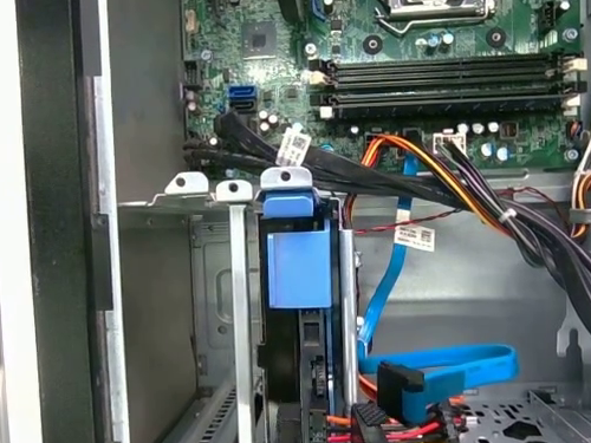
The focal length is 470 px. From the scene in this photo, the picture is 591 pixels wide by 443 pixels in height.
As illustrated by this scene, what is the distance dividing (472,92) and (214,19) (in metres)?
0.167

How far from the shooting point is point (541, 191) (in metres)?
0.295

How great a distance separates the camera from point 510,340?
1.005 feet

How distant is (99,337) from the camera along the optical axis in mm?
153

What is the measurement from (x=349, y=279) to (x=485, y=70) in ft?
0.612

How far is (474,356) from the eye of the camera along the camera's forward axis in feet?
0.611

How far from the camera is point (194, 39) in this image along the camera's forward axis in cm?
30.6

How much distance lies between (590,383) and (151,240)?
27.6 centimetres

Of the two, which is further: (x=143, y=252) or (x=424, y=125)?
(x=424, y=125)

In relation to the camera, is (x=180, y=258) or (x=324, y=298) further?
(x=180, y=258)

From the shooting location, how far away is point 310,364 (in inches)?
6.48

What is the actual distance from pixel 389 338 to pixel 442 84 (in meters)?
0.166

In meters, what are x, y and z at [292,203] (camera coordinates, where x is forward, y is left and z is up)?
(0.155, 0.001, 0.006)

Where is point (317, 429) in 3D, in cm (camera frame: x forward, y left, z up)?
(15.4, -0.7, -7.0)

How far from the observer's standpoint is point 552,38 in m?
0.288

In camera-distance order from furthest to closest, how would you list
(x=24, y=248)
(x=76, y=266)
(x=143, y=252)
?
(x=24, y=248) > (x=143, y=252) > (x=76, y=266)

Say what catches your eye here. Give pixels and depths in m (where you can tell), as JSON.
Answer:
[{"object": "disk", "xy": [299, 266], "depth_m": 0.159}, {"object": "drive cage", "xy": [203, 196], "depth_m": 0.166}, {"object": "blue SATA cable", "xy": [442, 367]}]

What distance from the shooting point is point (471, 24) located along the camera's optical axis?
29.2 cm
